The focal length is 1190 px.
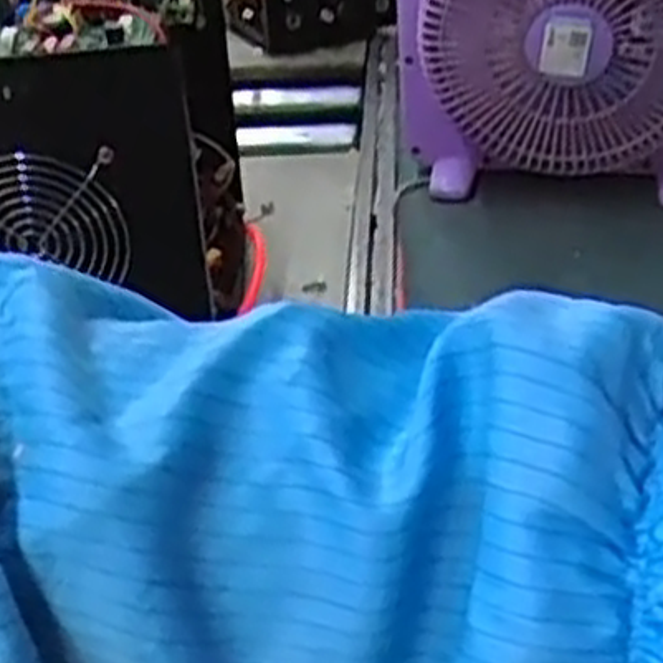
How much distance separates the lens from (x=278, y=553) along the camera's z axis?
0.796ft

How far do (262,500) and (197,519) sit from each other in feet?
0.046

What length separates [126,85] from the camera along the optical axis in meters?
0.644

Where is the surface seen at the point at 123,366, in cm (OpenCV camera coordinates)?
(-4.5, 0.7, 25.3)

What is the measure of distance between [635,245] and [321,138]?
1.536 feet

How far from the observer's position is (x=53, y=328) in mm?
246

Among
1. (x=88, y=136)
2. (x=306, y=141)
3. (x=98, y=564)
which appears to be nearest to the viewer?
(x=98, y=564)

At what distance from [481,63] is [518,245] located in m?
0.158

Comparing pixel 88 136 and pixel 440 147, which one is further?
pixel 440 147

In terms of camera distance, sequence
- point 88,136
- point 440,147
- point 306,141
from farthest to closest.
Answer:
1. point 306,141
2. point 440,147
3. point 88,136

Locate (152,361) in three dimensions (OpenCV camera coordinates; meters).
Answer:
(-0.039, 0.006, 0.257)

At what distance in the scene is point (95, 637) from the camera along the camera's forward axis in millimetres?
231

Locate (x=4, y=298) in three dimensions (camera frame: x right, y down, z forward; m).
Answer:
(-0.071, -0.007, 0.252)

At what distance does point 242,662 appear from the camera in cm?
24.4

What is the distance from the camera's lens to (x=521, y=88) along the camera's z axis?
3.352 ft

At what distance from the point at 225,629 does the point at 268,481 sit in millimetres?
31

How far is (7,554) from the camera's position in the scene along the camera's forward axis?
0.227m

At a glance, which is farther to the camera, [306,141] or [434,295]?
[306,141]

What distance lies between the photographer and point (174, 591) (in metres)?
0.231

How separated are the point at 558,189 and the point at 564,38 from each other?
143mm

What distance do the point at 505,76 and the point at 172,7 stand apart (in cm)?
28.8

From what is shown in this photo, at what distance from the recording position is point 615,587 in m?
0.228

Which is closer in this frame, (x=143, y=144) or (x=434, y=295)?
(x=143, y=144)
